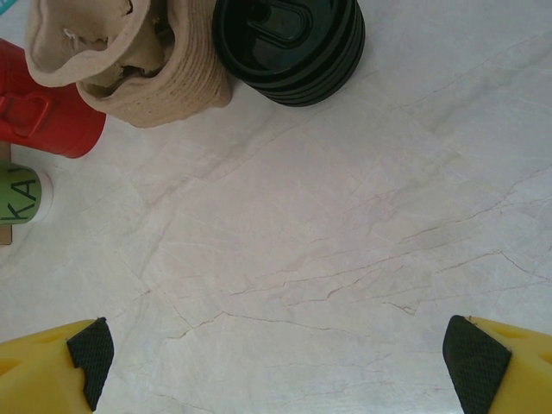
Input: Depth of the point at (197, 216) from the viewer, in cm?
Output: about 29.9 cm
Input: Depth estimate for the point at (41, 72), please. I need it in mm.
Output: about 211 mm
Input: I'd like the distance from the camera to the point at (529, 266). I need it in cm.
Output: about 19.5 cm
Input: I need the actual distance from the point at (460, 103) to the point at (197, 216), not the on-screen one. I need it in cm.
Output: about 21.8 cm
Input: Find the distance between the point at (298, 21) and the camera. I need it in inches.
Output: about 8.3 in
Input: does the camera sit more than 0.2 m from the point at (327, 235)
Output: yes
